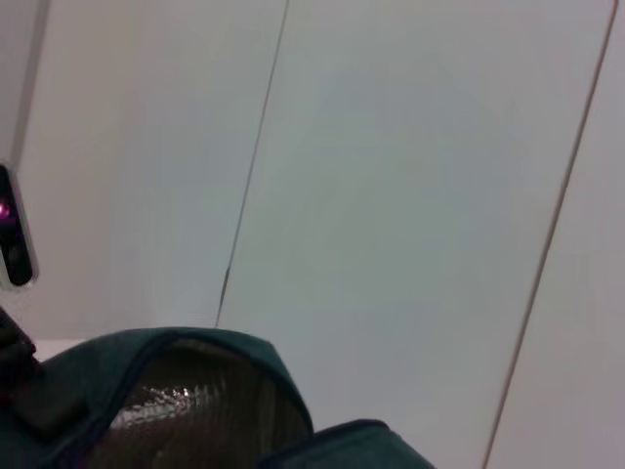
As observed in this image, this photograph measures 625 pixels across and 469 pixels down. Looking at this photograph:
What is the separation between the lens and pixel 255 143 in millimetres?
717

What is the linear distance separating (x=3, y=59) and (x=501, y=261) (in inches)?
46.66

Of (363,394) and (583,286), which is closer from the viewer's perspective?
(583,286)

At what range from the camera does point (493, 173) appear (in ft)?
1.62

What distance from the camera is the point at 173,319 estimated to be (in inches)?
32.21

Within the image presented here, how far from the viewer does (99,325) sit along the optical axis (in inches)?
37.96

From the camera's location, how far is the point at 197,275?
78.2cm

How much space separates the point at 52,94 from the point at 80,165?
223mm

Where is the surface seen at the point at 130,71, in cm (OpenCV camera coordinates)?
(-30.2, -26.5, 95.2)

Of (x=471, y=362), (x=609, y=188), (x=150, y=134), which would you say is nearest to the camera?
(x=609, y=188)

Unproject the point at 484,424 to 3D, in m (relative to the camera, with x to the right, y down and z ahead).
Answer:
(0.136, 0.153, 0.488)

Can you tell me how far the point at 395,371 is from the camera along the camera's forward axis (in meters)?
0.55

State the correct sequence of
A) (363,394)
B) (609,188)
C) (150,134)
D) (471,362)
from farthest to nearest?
(150,134)
(363,394)
(471,362)
(609,188)

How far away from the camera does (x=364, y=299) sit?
0.58 meters

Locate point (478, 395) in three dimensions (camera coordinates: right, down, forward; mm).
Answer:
(132, 131, 494)

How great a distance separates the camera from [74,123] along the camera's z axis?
42.98 inches

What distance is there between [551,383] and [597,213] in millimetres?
132

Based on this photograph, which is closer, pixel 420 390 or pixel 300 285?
pixel 420 390

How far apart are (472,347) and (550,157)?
167 mm

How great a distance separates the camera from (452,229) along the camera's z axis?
51.8 centimetres

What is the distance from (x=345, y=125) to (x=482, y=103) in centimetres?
15.6

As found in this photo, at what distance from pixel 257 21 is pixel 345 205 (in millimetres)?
282

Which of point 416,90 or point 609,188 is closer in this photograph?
point 609,188
